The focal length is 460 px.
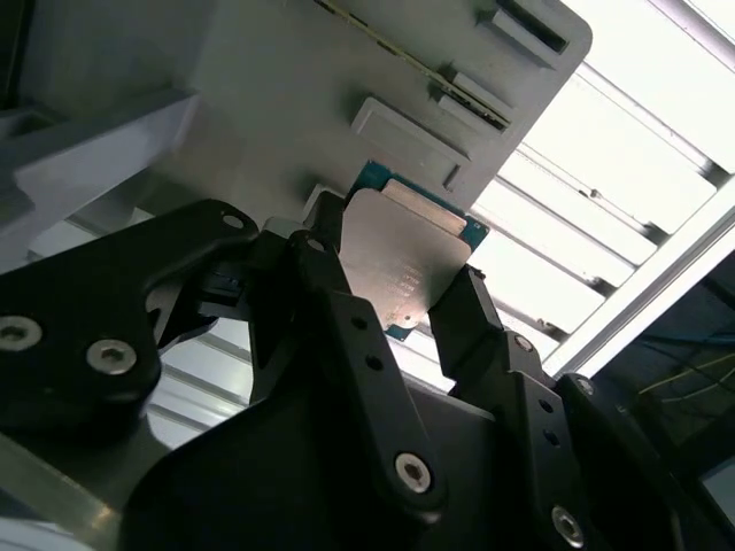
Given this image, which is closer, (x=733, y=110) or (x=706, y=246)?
(x=733, y=110)

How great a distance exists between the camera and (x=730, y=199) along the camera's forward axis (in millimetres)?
238

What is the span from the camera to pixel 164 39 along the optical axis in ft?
0.658

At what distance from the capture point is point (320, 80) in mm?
208

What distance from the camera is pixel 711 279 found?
1178 mm

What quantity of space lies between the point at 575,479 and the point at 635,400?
1.568 m

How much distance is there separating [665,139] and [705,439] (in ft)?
5.289

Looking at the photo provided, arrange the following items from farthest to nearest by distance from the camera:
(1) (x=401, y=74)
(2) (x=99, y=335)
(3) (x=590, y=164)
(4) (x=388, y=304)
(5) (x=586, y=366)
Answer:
1. (5) (x=586, y=366)
2. (3) (x=590, y=164)
3. (1) (x=401, y=74)
4. (4) (x=388, y=304)
5. (2) (x=99, y=335)

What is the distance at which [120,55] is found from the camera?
20.4cm

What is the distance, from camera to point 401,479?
59 mm

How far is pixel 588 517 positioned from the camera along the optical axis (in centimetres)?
6.9

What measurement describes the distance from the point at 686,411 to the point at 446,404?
1.707 metres

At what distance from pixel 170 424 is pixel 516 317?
254 millimetres

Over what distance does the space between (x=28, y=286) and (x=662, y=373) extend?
1598mm

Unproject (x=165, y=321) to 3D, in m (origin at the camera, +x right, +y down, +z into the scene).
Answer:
(-0.041, 0.010, 0.093)

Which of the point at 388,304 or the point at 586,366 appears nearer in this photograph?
the point at 388,304

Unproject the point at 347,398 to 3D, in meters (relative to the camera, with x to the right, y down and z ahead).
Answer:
(-0.003, 0.019, 0.069)

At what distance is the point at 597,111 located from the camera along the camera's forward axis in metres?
0.219

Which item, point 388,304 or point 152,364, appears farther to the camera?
point 388,304

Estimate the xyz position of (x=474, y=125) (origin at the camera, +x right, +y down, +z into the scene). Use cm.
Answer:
(4.7, -6.3, 19.5)

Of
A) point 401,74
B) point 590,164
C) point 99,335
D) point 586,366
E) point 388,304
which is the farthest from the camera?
point 586,366

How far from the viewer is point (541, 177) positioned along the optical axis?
23.5 centimetres

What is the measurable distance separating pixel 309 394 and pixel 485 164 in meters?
0.179
